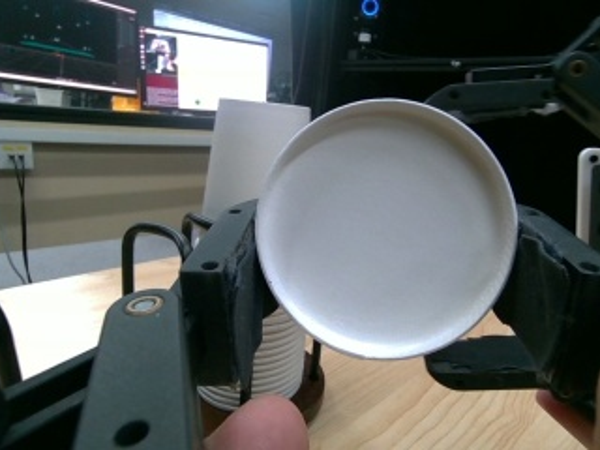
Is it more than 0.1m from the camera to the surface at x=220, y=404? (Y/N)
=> Y.
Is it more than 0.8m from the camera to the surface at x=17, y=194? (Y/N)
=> Y.
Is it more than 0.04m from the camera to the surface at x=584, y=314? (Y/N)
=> Y.
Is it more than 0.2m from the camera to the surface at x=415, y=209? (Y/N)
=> N.
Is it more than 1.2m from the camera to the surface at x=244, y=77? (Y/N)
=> Y.
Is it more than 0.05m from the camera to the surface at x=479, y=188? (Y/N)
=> Y.
